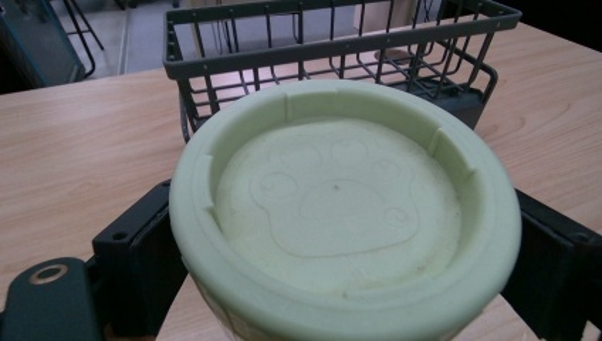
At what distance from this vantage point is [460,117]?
0.247 m

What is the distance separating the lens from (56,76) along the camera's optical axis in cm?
130.7

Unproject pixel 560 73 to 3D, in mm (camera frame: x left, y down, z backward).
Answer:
(-303, -114, -357)

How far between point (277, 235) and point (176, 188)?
2.5 cm

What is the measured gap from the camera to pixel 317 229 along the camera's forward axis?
0.073 meters

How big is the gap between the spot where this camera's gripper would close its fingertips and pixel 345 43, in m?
0.100

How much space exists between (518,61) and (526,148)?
18.2 cm

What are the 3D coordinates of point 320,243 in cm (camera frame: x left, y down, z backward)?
(-0.4, 1.7, -7.1)

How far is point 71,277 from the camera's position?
57 millimetres

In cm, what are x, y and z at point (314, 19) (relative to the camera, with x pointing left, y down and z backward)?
(-10.1, -114.9, -233.1)

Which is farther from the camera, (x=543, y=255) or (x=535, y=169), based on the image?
(x=535, y=169)

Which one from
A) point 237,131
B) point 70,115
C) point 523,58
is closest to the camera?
point 237,131

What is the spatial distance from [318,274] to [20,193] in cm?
27.2

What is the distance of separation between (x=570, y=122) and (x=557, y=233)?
30.5 centimetres

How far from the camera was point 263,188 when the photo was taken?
8.1 cm

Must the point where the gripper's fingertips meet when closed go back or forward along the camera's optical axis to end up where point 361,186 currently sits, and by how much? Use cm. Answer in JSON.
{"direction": "back", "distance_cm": 3.2}

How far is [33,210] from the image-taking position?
21.9cm

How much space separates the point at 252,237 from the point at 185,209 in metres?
0.016

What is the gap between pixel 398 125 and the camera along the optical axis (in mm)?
95

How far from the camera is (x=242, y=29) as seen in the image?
7.315ft

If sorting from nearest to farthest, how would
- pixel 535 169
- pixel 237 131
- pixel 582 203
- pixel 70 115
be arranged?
1. pixel 237 131
2. pixel 582 203
3. pixel 535 169
4. pixel 70 115

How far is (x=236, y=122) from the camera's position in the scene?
0.286ft

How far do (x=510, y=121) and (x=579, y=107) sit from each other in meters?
0.085

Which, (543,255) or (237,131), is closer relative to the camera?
(543,255)

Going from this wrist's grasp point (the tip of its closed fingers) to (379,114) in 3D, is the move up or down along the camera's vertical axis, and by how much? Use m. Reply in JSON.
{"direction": "up", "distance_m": 0.025}

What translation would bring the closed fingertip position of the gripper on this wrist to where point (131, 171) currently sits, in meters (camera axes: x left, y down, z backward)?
(0.146, -0.007, -0.133)

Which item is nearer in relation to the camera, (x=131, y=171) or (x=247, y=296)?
(x=247, y=296)
